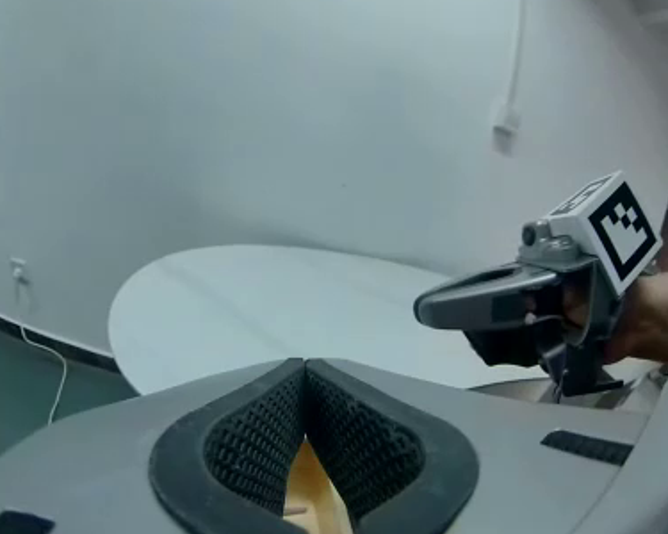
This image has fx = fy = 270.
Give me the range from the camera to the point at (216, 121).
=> 0.663 m
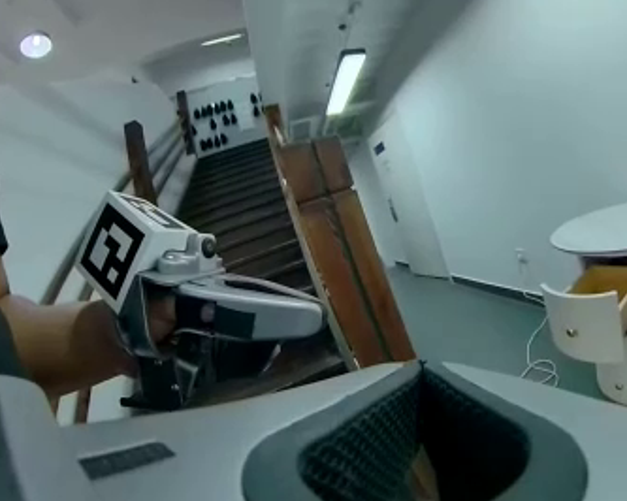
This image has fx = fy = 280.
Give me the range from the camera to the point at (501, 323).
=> 1.742 m
